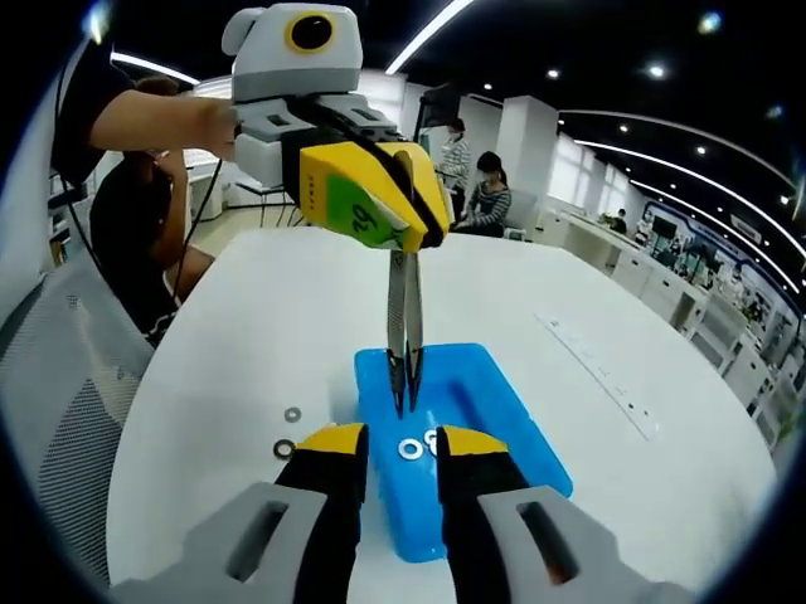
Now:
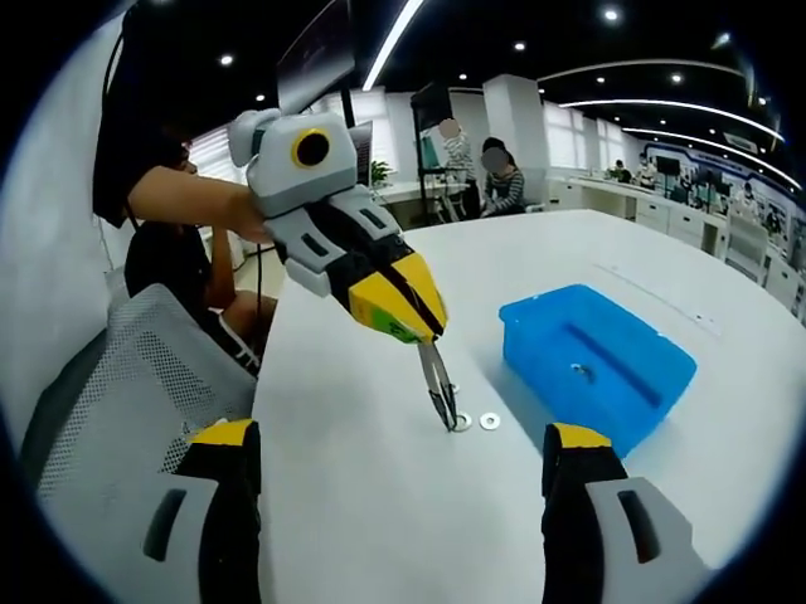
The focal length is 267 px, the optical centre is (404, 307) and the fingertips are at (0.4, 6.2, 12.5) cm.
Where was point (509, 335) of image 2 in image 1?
[360, 383]
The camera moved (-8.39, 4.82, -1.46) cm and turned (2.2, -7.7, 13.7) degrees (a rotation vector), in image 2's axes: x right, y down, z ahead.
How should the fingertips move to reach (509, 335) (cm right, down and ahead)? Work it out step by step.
Same point in image 1: (360, 383)
Lens distortion: too large to triangulate
Depth by eye ≈ 22.2 cm
Right of the camera ≈ 9.3 cm
Down from the camera ≈ 2.5 cm
Offset = (right, down, depth) - fingertips = (9.3, 2.5, 22.2) - (0.4, 6.2, 12.5) = (8.9, -3.7, 9.7) cm
Is that point where the fingertips would close? no
